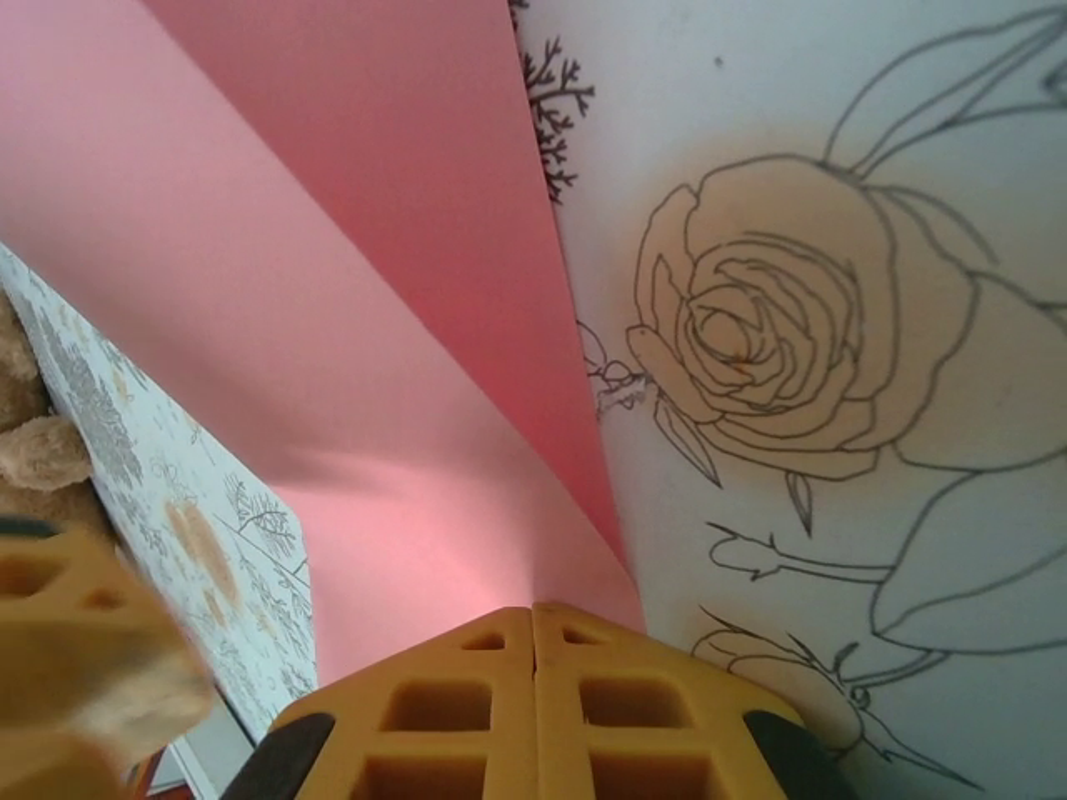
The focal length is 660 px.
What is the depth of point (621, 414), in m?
0.068
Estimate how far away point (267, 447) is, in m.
0.120
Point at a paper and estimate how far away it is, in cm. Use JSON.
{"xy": [812, 192], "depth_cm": 4.6}
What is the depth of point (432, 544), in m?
0.106
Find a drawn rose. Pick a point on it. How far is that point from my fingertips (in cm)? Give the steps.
Where the fingertips would meet: at (539, 638), depth ≈ 9.4 cm
Drawn rose: at (812, 304), depth ≈ 4.9 cm
Forward = object depth - fingertip depth = 4.9 - 9.4 = -4.5 cm
Right of the fingertips ≈ 2.0 cm
Down from the fingertips ≈ -4.1 cm
Distance = √(forward² + right² + down²) = √((-4.5)² + 2.0² + (-4.1)²) = 6.4 cm
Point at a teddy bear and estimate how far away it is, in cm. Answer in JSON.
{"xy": [45, 467], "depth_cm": 42.0}
